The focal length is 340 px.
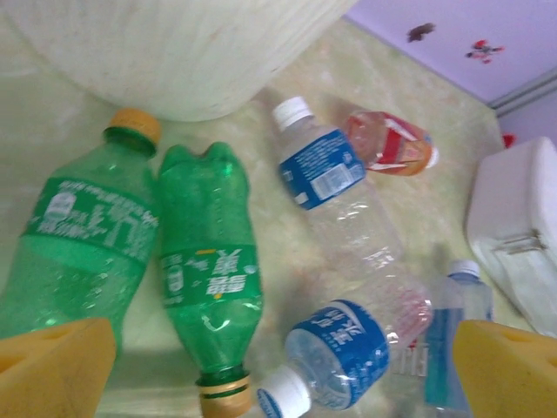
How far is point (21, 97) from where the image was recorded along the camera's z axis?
21.3 centimetres

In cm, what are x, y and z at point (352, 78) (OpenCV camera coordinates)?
(9.3, -16.4, 43.0)

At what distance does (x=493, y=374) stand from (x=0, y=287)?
0.222m

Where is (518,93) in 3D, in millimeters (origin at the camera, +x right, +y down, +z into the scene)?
(487, -233, 687)

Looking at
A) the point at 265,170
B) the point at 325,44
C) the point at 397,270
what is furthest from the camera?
the point at 325,44

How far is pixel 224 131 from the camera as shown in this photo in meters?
0.293

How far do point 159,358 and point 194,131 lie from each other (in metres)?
0.168

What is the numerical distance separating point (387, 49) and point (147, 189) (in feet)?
1.502

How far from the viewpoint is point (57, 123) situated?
0.723 feet

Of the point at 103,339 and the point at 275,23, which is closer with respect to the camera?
the point at 103,339

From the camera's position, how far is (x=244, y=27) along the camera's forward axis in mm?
167

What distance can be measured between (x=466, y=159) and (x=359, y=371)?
0.454 meters

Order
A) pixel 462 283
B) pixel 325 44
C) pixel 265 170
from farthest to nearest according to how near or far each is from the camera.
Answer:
pixel 325 44, pixel 462 283, pixel 265 170

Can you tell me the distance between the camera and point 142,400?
0.657ft

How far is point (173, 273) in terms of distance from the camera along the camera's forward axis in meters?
0.191

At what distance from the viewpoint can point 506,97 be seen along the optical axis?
0.703 meters

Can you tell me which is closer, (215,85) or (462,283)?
(215,85)

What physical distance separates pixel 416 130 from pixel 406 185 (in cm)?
8.6

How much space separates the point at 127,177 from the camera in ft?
0.586

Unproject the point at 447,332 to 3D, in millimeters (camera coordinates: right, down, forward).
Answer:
(161, 117, 322)

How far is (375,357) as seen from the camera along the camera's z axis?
229 millimetres

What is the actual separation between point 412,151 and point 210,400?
11.47 inches
